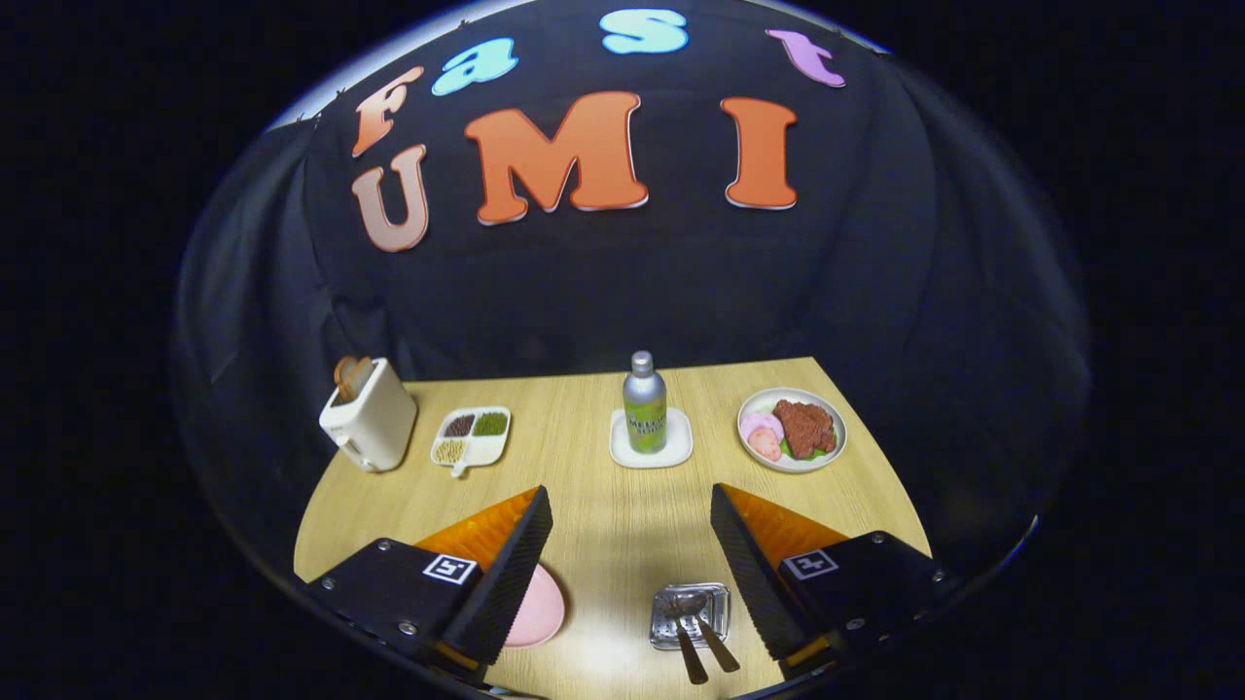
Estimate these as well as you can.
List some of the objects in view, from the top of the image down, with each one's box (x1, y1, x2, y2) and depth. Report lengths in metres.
orange letter: [464, 91, 648, 226], 0.458 m
green silver bottle: [622, 351, 666, 454], 0.413 m
white toaster: [319, 358, 417, 472], 0.432 m
brown cooked meat: [772, 400, 836, 459], 0.458 m
white divided spice dish: [430, 406, 512, 478], 0.538 m

